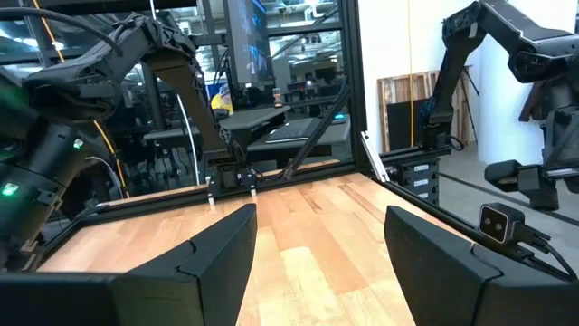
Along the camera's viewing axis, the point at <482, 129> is 332.7 cm out.
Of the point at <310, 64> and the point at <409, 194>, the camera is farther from the point at <310, 64>.
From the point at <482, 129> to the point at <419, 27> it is 136.3 cm.
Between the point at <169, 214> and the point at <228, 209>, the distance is 15.4 cm.
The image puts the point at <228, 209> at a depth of 69.6 cm.
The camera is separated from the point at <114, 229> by 67.3 cm.
